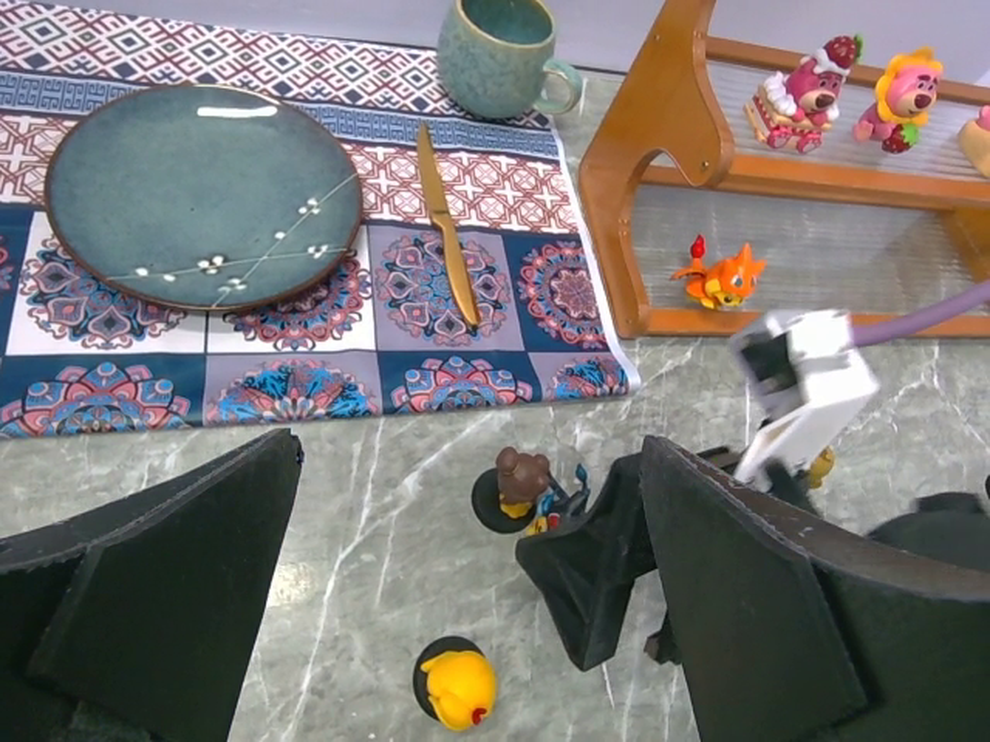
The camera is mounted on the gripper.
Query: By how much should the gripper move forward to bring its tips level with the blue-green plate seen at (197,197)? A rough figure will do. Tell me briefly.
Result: 12 inches in the pointing direction.
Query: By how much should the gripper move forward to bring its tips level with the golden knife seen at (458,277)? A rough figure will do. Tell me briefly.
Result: 11 inches in the pointing direction.
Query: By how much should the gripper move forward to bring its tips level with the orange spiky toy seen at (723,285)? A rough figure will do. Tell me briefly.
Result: 11 inches in the pointing direction.
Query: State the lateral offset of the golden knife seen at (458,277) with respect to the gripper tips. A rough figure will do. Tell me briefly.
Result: Close to 1 inch left.
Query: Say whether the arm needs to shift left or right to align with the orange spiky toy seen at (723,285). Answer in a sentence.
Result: The answer is right.
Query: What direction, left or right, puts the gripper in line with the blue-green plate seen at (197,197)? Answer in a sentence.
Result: Pretty sure it's left.
